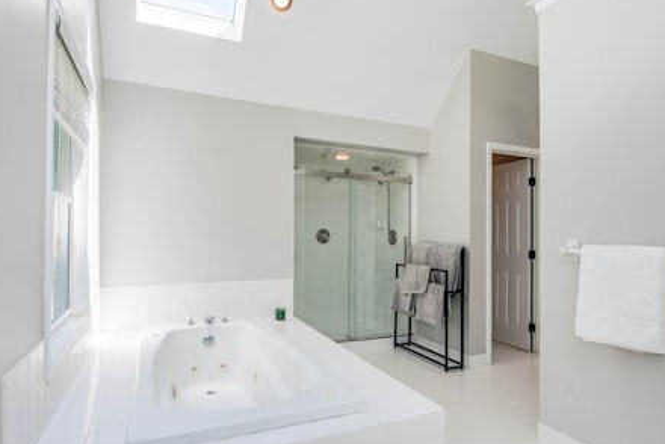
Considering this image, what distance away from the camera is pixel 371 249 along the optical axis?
4.11 meters

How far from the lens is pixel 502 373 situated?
335 centimetres

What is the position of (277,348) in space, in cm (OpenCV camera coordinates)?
(-32, 75, 239)

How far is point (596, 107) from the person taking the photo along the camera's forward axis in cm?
201

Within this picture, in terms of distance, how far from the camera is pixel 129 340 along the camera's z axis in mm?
2600

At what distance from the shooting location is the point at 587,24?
2.05 m

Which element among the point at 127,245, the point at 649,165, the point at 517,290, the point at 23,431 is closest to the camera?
the point at 23,431

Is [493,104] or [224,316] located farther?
[493,104]

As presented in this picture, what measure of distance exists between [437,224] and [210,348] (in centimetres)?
227

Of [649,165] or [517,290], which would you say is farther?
[517,290]

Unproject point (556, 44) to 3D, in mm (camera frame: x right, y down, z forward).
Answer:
(1236, -974, 2216)

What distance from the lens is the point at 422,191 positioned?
4.01 metres

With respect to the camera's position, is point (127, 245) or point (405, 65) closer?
point (127, 245)

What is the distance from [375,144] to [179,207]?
69.3 inches

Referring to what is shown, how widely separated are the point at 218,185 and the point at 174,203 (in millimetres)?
334

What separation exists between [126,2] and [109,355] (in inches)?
83.8

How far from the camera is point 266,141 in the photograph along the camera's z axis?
126 inches

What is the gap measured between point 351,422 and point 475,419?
1444 mm

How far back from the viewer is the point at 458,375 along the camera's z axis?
130 inches

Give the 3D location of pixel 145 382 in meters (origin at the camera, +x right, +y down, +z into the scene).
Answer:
(-0.83, 0.72, 1.82)

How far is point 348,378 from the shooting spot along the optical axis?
1.93 metres

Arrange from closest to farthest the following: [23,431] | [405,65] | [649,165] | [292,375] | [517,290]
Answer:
1. [23,431]
2. [649,165]
3. [292,375]
4. [405,65]
5. [517,290]

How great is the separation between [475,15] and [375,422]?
3055 mm
